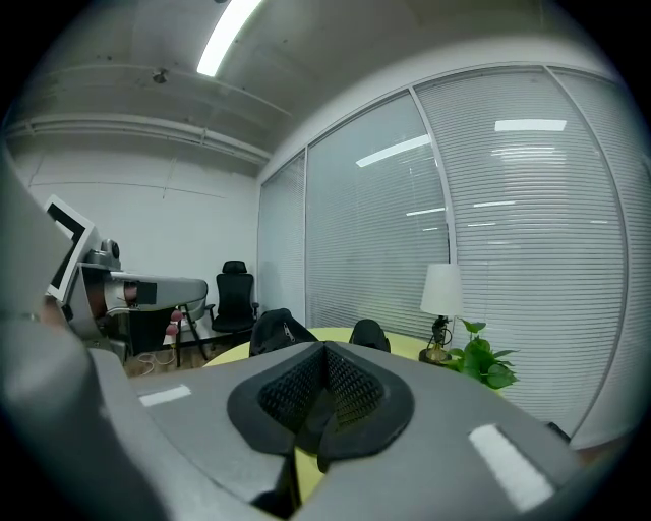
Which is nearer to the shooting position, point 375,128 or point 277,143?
point 375,128

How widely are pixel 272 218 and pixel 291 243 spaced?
59.4 centimetres

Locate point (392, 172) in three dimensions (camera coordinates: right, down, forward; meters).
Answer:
(0.421, -0.568, 0.854)

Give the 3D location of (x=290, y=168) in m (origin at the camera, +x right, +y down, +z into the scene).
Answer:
(-0.425, -1.114, 1.647)

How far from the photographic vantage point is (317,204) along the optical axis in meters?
1.295

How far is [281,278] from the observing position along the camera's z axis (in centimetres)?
165.5

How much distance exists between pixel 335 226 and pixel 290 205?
0.718 m

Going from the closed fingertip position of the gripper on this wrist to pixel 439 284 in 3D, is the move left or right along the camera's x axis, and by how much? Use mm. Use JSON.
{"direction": "right", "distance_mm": 404}

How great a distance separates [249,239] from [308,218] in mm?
1302

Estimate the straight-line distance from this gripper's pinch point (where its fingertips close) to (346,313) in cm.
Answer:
101.7

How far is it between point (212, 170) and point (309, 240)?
6.905 ft

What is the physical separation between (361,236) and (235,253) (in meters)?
1.899

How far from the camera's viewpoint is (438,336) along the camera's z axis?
0.459m

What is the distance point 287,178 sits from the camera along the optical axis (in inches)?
65.87

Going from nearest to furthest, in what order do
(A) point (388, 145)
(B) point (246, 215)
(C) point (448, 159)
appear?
(C) point (448, 159)
(A) point (388, 145)
(B) point (246, 215)

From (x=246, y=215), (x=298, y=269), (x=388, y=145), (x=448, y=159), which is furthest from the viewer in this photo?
(x=246, y=215)

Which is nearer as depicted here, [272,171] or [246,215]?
[272,171]

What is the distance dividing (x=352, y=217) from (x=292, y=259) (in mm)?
760

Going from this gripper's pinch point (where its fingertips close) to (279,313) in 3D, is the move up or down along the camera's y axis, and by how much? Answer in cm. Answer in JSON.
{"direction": "down", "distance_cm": 8.7}

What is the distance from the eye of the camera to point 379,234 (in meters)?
0.916

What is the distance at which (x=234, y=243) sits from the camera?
2.066 m

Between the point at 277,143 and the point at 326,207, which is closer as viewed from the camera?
the point at 326,207

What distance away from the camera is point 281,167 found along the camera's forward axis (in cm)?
176.5

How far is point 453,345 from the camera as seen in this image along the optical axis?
59.9cm

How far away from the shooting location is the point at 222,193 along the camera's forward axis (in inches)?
77.26

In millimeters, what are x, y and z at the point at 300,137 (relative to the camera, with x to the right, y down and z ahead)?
(-305, -1486, 1539)

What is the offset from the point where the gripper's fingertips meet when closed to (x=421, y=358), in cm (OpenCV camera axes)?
(39.2, 33.8, 39.4)
